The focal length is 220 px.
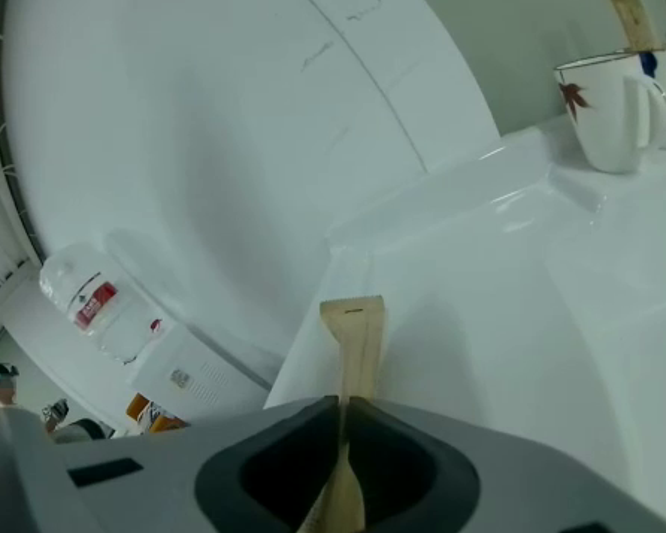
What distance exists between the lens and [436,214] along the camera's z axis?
244 mm

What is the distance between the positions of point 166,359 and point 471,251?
91.2cm

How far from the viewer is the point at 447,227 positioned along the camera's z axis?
233 millimetres

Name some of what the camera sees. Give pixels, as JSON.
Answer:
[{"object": "wooden toothbrush", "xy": [354, 326]}]

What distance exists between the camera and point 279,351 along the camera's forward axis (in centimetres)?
68.4

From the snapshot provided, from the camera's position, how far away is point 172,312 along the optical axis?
779 mm

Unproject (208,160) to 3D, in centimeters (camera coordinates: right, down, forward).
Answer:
(-20.8, -17.8, 34.0)

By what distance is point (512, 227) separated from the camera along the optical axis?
0.168 m

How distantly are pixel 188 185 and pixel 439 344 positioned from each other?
1.553 ft

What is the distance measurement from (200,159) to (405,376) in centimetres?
42.8

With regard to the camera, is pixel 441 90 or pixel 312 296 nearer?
pixel 441 90

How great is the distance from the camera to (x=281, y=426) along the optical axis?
0.243ft

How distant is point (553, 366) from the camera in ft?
0.254

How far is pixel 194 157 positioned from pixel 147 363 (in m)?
0.686

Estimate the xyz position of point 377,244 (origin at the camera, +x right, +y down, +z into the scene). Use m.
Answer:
(0.056, -0.029, 0.288)

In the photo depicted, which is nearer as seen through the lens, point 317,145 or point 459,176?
point 459,176

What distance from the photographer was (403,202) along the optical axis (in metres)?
0.255

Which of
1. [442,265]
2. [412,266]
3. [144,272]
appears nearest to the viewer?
[442,265]
